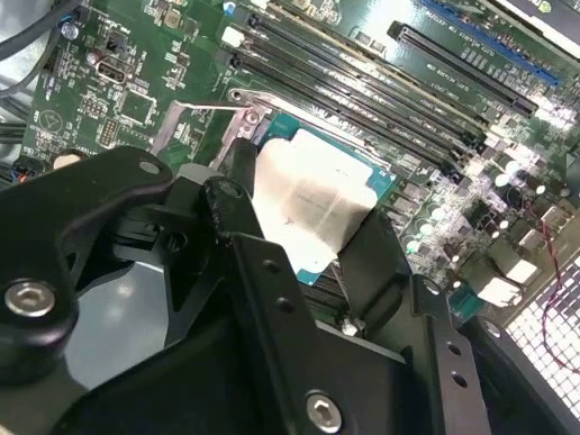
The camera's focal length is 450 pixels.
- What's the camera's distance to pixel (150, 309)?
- approx. 273 millimetres
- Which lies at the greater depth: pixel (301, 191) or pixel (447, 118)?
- pixel (447, 118)
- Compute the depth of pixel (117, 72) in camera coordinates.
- approx. 217 millimetres
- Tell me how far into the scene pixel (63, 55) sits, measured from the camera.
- approx. 224 millimetres
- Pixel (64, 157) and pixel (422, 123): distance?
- approx. 201 millimetres
